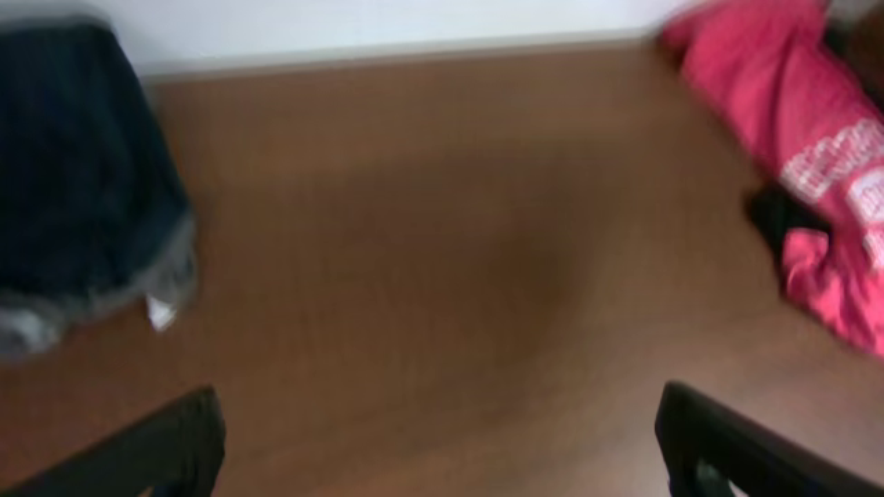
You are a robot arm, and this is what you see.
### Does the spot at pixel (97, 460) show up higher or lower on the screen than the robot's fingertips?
Lower

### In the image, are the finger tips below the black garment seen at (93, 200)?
Yes

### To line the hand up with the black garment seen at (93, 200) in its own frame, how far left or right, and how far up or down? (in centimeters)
25 cm to the left and 4 cm down

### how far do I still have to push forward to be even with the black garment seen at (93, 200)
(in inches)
Approximately 9 in

